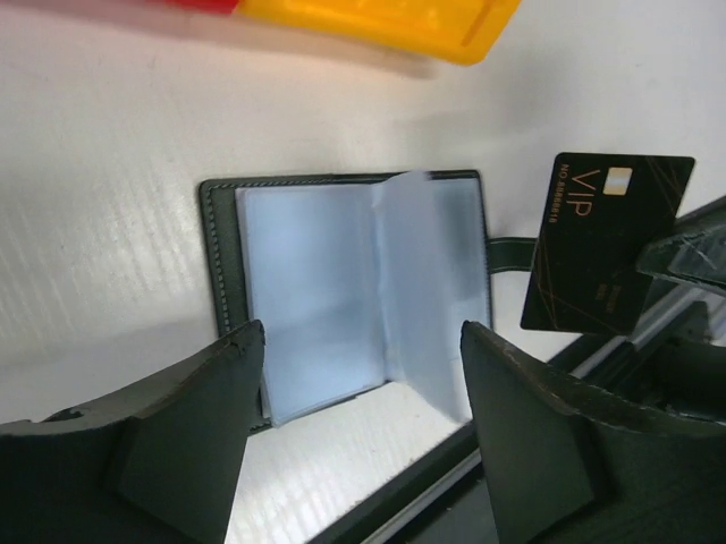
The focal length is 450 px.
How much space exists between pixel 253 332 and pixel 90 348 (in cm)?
6.0

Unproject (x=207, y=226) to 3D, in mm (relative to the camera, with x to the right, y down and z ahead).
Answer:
(-60, -20, 169)

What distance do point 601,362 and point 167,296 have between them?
12.83 inches

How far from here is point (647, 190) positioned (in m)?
0.182

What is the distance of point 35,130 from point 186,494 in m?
0.124

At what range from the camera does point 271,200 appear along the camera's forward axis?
7.19 inches

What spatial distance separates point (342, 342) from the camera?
0.205 meters

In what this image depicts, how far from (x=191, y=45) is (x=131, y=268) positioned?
0.085 metres

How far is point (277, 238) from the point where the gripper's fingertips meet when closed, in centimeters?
6.0

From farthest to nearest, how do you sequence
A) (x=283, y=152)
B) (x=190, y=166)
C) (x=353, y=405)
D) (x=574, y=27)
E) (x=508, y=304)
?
1. (x=574, y=27)
2. (x=508, y=304)
3. (x=353, y=405)
4. (x=283, y=152)
5. (x=190, y=166)

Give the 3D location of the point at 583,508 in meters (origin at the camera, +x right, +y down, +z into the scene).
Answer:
(0.034, 0.035, 0.068)

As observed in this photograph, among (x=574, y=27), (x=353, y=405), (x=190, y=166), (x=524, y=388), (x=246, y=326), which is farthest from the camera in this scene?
(x=574, y=27)

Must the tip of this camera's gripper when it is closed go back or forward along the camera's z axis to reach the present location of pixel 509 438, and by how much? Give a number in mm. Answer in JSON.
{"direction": "back", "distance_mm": 47}

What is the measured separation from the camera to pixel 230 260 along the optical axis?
17.4cm

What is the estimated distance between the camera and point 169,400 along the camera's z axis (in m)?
0.083

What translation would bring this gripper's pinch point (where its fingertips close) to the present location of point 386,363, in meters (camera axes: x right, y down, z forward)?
(0.012, 0.025, 0.072)

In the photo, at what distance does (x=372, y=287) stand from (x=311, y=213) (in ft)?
0.149

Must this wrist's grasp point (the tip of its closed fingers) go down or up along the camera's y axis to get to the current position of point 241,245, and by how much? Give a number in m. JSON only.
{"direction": "up", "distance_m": 0.031}

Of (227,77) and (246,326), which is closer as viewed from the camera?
(246,326)

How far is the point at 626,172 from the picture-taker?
0.180 meters

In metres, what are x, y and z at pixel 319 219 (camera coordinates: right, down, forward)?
(-0.020, -0.026, 0.195)

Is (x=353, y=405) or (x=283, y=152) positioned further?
(x=353, y=405)

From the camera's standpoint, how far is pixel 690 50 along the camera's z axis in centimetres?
41.2

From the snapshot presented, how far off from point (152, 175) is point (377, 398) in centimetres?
14.1

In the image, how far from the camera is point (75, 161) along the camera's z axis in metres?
0.145

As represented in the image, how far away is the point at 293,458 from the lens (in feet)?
0.644

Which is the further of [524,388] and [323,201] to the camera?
[323,201]
